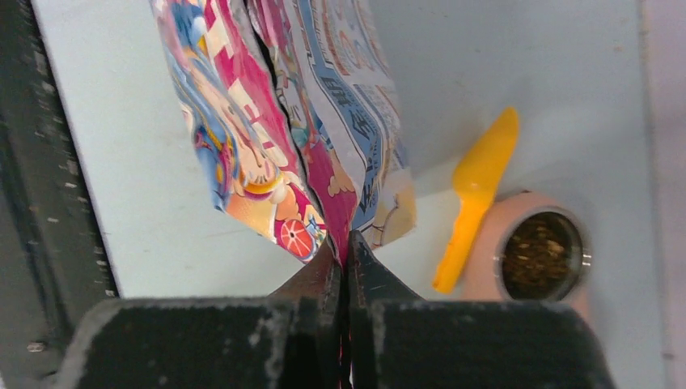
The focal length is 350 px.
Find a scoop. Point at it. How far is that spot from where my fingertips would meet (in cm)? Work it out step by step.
Where the fingertips would meet: at (344, 237), depth ≈ 14.9 cm
Scoop: at (477, 174), depth ≈ 38.9 cm
Ahead = object depth - fingertip depth = 38.9 - 14.9 = 24.0 cm
Right of the fingertips ≈ 14.8 cm
Down from the fingertips ≈ -4.0 cm
Total distance = √(ahead² + right² + down²) = √(24.0² + 14.8² + (-4.0)²) = 28.5 cm
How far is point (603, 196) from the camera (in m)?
0.487
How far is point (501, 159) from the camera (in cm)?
38.0
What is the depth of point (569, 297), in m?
0.421
